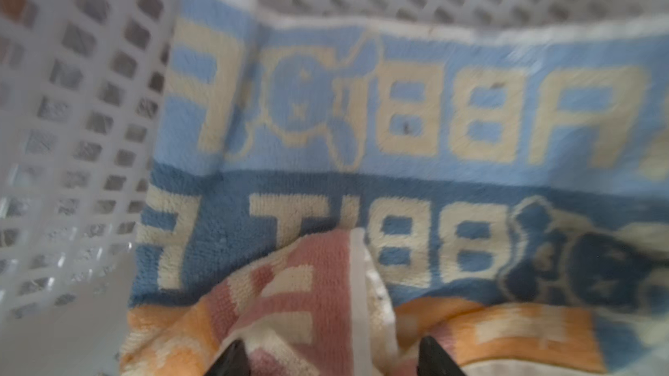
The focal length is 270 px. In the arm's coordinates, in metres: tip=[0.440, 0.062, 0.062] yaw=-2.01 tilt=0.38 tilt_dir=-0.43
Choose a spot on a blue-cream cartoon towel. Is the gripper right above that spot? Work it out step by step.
Blue-cream cartoon towel: at (519, 155)
Spot straight below the gripper: (329, 355)
Error right in the image: about 0.091 m
Error up in the image: about 0.065 m
Image right, in the arm's axes = (cos(yaw), sin(yaw)) = (cos(-2.01), sin(-2.01)) = (-0.425, -0.905)
Image up, in the arm's axes = (-sin(yaw), cos(yaw)) = (0.905, -0.425)
Move = error right * image right + error up * image up = 0.091 * (-0.425, -0.905) + 0.065 * (0.905, -0.425) = (0.020, -0.110) m
Goal = tip + move = (0.440, 0.062) + (0.020, -0.110) = (0.460, -0.048) m
Distance to move = sqrt(0.020^2 + (-0.110)^2) = 0.112 m
Lined up (within 0.02 m)? 0.112 >= 0.02, so no
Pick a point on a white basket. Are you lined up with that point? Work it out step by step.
White basket: at (62, 17)
Spot straight below the gripper: (329, 355)
Error right in the image: about -0.073 m
Error up in the image: about 0.098 m
Image right, in the arm's axes = (cos(yaw), sin(yaw)) = (cos(-2.01), sin(-2.01)) = (-0.425, -0.905)
Image up, in the arm's axes = (-sin(yaw), cos(yaw)) = (0.905, -0.425)
Move = error right * image right + error up * image up = -0.073 * (-0.425, -0.905) + 0.098 * (0.905, -0.425) = (0.120, 0.024) m
Goal = tip + move = (0.440, 0.062) + (0.120, 0.024) = (0.560, 0.086) m
Distance to move = sqrt(0.120^2 + 0.024^2) = 0.122 m
Lined up (within 0.02 m)? 0.122 >= 0.02, so no
